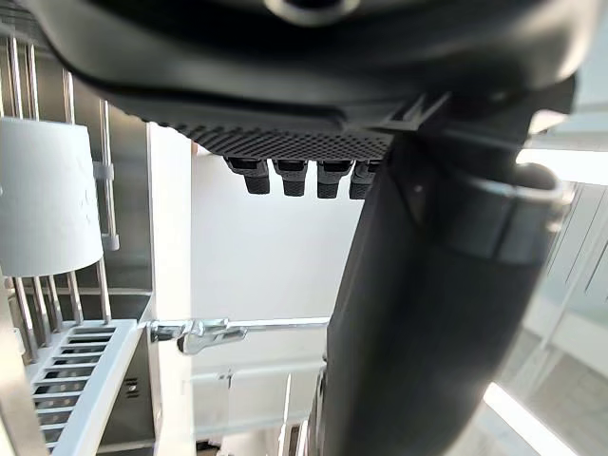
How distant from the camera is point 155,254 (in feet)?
1.694

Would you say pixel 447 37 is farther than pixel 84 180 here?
No

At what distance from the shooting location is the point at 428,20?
34 mm

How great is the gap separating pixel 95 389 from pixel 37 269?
0.490ft

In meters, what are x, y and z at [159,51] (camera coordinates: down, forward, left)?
(-0.027, 0.040, 0.022)

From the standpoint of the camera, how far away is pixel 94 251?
9.94 inches

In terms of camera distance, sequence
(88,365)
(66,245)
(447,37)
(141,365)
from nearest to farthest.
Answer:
1. (447,37)
2. (66,245)
3. (88,365)
4. (141,365)

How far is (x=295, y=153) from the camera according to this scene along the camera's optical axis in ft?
0.294

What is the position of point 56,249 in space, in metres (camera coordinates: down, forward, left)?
(0.005, 0.218, 0.203)

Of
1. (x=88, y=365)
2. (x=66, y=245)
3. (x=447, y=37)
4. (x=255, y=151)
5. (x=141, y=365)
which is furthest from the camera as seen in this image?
(x=141, y=365)

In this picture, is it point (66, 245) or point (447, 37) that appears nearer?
point (447, 37)

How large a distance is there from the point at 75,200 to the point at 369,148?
256mm

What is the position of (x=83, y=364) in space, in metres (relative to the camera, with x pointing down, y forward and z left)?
(0.133, 0.306, 0.256)

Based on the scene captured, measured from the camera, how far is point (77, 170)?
0.734 feet

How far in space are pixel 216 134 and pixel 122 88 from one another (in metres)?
0.032

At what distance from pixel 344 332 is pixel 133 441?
0.675 metres

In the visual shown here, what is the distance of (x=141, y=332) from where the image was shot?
0.456 meters

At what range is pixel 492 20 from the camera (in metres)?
0.034

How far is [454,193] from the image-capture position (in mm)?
44

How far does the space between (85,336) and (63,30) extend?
0.418 metres

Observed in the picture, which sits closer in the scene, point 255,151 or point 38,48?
point 255,151

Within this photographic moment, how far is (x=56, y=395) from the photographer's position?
263mm

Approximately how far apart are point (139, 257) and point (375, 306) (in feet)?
1.692
